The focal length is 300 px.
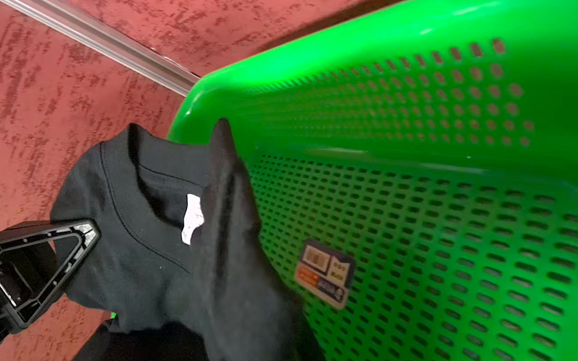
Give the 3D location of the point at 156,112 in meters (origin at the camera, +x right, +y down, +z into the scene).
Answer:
(-0.254, -0.120, 0.544)

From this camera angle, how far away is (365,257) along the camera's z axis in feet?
0.743

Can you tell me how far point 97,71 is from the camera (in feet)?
1.560

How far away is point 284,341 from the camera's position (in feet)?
0.221

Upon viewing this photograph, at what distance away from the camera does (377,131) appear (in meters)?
0.217

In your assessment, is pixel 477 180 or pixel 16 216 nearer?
pixel 477 180

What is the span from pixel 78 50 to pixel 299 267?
0.484 metres

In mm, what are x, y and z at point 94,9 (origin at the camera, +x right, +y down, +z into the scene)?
(-287, -237, 409)

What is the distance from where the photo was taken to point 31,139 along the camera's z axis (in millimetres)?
422

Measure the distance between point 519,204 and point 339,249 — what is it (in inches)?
4.55

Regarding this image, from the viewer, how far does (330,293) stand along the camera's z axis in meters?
0.237

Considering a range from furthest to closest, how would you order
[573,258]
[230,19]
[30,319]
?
[230,19] → [30,319] → [573,258]

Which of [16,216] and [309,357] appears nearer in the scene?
[309,357]

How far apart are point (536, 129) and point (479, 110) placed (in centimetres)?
2.3

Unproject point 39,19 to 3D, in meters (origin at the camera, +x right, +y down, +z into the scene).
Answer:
(-0.382, -0.230, 0.414)

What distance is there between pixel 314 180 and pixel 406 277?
11.3 cm

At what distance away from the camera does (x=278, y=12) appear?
317 millimetres

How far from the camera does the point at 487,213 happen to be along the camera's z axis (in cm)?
18.3

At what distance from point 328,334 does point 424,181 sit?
124 millimetres

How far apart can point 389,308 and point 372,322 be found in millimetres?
14

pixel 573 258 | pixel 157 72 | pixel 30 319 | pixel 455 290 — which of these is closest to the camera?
pixel 573 258

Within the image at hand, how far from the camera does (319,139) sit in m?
0.277

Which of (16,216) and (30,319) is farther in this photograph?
(16,216)
